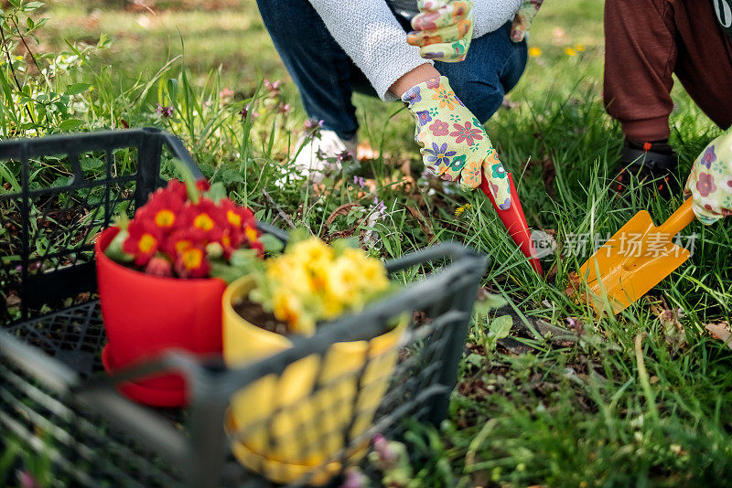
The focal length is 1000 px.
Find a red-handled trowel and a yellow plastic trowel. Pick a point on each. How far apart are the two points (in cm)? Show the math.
Red-handled trowel: pixel (515, 223), depth ≈ 123.3 cm
Yellow plastic trowel: pixel (635, 259), depth ≈ 122.8 cm
Difference in the image plane ≈ 15.2 cm
Depth difference = 123.3 - 122.8 = 0.5 cm
Straight-line distance = sqrt(difference in the image plane^2 + depth difference^2) = sqrt(15.2^2 + 0.5^2) = 15.2 cm
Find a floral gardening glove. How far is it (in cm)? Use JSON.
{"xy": [455, 139], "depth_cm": 116.4}
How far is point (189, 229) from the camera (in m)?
0.898
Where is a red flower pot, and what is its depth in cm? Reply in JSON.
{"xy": [155, 323], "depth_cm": 91.2}
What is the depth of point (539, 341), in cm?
113.0
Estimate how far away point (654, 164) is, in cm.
134.9
